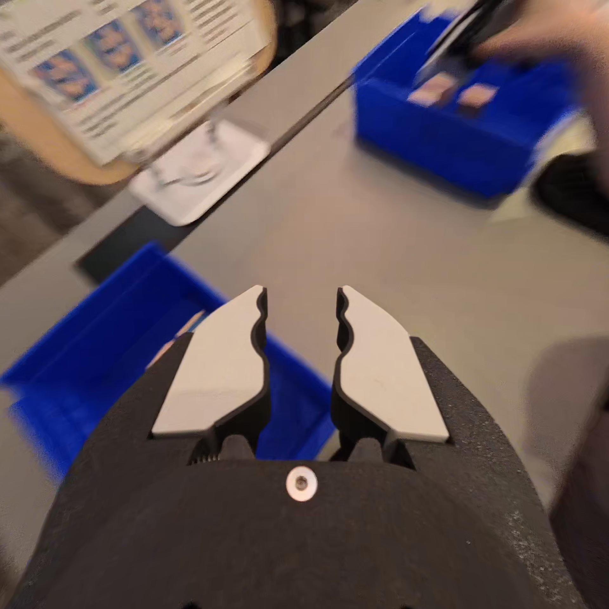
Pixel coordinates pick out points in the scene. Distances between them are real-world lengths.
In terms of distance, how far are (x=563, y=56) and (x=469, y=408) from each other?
1.562 feet

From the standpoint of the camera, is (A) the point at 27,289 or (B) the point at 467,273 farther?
(A) the point at 27,289

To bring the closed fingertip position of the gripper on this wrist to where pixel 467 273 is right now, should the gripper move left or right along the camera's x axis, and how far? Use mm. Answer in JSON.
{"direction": "right", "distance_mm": 233}

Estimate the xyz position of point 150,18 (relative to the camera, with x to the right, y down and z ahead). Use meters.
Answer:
(-0.163, -0.302, 0.270)

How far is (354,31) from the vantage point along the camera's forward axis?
0.595 m

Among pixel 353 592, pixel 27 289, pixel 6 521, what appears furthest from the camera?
pixel 27 289

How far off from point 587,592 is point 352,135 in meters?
0.663

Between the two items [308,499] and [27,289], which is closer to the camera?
[308,499]

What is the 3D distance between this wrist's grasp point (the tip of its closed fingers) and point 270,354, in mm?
195

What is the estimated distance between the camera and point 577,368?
1.016 ft

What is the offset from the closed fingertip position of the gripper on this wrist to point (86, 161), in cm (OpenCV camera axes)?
(-24.2, -15.2, 14.1)

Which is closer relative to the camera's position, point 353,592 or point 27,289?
point 353,592

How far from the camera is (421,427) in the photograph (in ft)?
0.210

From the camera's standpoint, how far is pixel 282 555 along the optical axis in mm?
41

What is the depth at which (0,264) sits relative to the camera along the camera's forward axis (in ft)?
4.484

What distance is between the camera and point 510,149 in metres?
0.325

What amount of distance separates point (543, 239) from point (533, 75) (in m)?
0.266

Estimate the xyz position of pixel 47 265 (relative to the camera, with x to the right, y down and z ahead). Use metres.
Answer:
(-0.433, -0.067, 0.430)

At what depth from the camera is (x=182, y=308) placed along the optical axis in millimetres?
380

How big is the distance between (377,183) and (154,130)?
0.330 m

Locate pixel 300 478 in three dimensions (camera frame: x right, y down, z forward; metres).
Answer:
(-0.001, 0.035, 0.052)

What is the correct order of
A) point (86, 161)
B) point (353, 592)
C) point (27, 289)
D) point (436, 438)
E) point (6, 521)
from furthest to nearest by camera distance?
point (27, 289), point (6, 521), point (86, 161), point (436, 438), point (353, 592)

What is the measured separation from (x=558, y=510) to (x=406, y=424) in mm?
363

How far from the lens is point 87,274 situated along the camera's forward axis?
0.417 meters

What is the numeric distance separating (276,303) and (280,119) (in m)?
0.394

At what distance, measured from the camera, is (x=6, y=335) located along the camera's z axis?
0.391 m

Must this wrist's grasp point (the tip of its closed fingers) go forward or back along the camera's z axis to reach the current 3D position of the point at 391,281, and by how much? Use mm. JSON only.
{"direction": "forward", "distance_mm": 226}
